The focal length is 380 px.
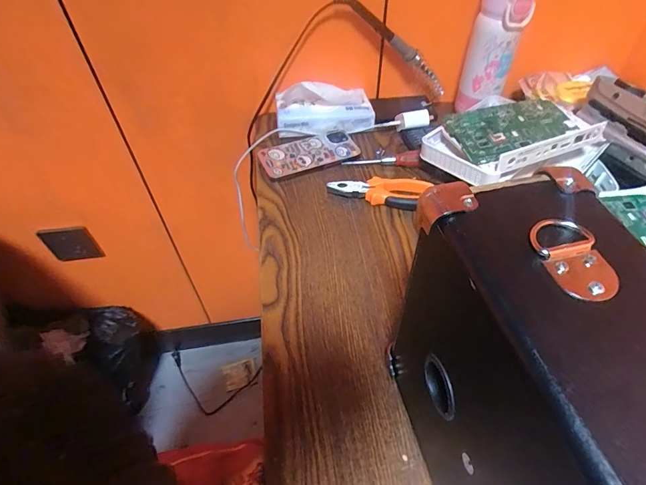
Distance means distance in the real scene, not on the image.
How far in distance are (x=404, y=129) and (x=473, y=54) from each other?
0.493ft

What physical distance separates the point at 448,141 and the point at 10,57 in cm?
62.7

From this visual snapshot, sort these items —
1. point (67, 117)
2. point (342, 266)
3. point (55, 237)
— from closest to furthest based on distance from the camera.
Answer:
point (342, 266), point (67, 117), point (55, 237)

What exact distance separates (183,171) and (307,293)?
54.2 centimetres

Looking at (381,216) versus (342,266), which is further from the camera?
(381,216)

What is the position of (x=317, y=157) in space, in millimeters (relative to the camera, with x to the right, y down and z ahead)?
(-6, -124, 560)

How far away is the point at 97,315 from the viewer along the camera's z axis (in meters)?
0.93

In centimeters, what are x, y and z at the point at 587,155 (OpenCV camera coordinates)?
(37.0, -12.1, 49.9)

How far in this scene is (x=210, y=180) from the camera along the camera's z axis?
0.87m

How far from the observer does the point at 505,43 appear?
1.713ft

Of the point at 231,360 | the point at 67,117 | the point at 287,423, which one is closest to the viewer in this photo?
the point at 287,423

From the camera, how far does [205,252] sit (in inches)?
39.58

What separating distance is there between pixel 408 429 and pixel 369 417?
35 millimetres

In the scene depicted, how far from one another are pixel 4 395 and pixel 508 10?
1096 mm

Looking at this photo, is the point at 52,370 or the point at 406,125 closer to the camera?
the point at 406,125

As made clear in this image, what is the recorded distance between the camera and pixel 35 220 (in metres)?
0.79

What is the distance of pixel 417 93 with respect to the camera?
0.66 meters

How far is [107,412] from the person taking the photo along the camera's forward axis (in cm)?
85.5

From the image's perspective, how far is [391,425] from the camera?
1.073ft

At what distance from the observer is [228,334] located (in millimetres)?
1163

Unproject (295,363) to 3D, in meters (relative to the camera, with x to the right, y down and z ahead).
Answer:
(-0.025, 0.116, 0.371)

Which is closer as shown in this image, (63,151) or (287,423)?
(287,423)

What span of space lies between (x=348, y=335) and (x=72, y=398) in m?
0.73
